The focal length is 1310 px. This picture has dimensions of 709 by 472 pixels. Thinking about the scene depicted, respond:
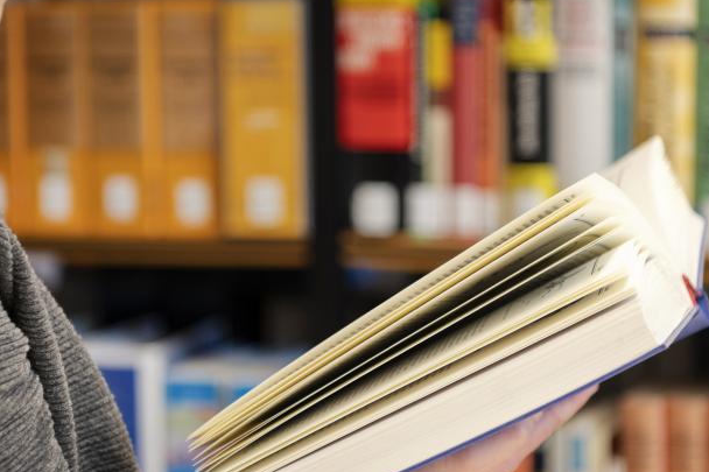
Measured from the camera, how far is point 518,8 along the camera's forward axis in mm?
1614

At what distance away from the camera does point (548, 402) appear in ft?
2.14

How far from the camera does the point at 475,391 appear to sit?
26.3 inches

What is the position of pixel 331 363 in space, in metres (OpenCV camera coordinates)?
(-0.01, 0.07, 0.71)

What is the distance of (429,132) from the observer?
1665 millimetres

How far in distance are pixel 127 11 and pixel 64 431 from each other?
1164 millimetres

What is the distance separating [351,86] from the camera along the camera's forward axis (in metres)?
1.67

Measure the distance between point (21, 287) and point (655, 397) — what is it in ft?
3.70

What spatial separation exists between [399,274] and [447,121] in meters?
0.41

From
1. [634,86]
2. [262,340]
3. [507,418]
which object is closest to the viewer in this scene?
[507,418]

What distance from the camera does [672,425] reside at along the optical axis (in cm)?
164

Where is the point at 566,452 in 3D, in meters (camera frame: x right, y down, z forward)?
(0.27, 0.27, 1.66)

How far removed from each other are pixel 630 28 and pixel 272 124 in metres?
0.48

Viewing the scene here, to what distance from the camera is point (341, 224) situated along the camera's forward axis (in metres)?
1.71

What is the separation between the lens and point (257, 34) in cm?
174

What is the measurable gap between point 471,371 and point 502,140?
1.01 meters

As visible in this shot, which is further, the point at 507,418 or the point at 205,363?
the point at 205,363

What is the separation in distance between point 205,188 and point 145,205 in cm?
9

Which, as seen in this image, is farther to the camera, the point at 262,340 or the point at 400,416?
the point at 262,340

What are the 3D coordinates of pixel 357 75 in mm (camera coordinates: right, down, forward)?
(4, -206, 1668)

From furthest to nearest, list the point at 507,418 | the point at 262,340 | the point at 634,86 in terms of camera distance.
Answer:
1. the point at 262,340
2. the point at 634,86
3. the point at 507,418

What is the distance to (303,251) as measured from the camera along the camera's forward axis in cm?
173
